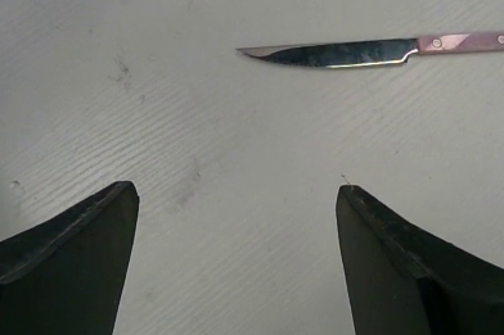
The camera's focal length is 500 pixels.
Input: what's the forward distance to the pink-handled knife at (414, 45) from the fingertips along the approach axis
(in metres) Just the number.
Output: 0.180
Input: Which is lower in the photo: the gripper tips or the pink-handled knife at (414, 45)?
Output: the gripper tips
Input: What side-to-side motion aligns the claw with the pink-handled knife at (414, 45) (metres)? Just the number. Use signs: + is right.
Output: 0.112
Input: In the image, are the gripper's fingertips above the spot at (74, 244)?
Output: yes
